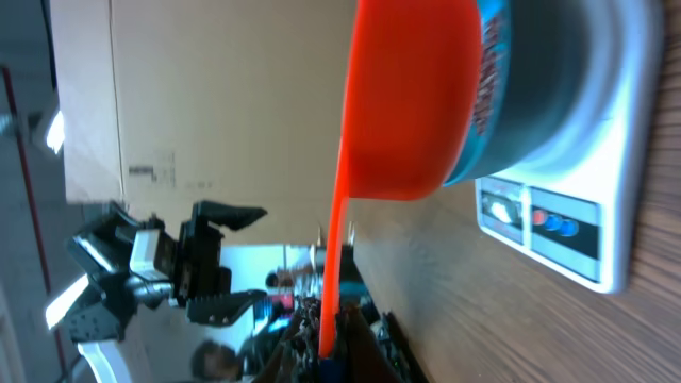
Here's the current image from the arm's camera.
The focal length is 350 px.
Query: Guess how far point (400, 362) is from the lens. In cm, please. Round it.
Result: About 60 centimetres
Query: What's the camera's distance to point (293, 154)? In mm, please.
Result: About 1026 millimetres
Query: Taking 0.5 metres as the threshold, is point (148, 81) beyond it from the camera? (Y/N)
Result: Y
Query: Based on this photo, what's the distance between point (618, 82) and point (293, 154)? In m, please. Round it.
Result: About 0.88 metres
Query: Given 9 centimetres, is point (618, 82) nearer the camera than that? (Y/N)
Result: N
